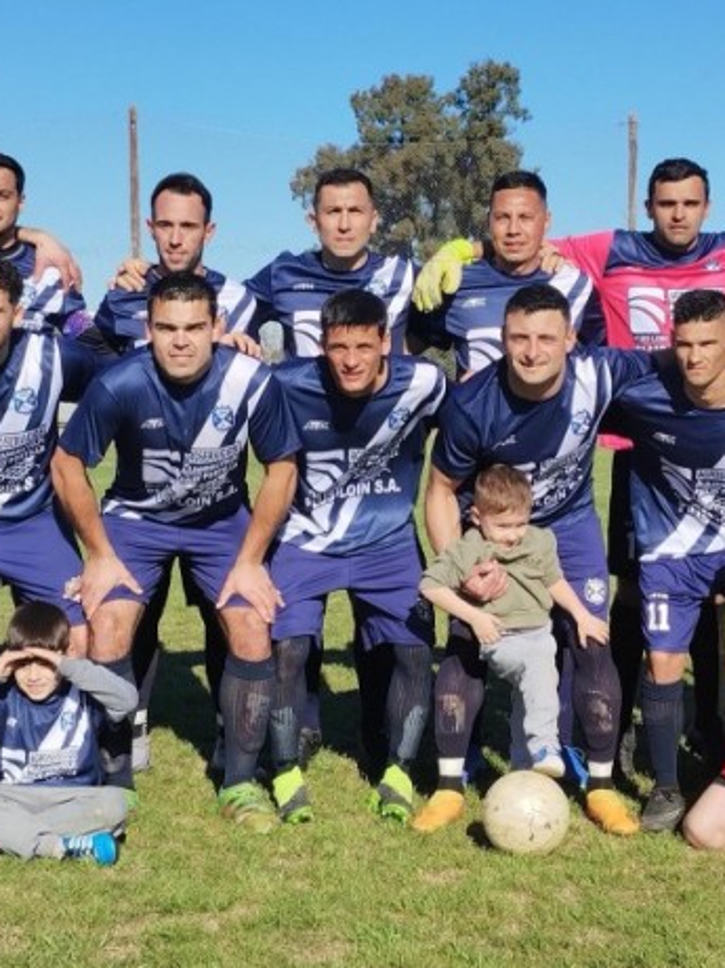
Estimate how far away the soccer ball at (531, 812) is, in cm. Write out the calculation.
Opposite edges: (481, 812), (570, 812)
Real size ≈ 28.9 cm
Apparent size = 570 − 481 = 89 px
Focal length ≈ 1330 px
Depth = focal length × real size ÷ apparent size = 1330 × 28.9 ÷ 89 = 431.9 cm
